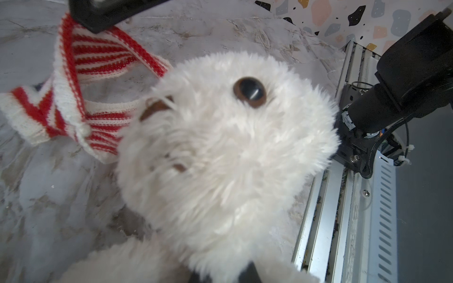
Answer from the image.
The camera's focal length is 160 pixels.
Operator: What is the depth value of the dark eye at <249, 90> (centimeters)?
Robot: About 6.3 centimeters.
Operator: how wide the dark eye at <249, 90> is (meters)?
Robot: I'd estimate 0.014 meters.
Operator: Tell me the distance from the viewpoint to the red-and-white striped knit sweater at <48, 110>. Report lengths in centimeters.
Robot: Approximately 12.8 centimeters.
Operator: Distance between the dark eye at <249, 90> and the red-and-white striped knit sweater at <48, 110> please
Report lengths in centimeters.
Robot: I'd say 16.5 centimeters.
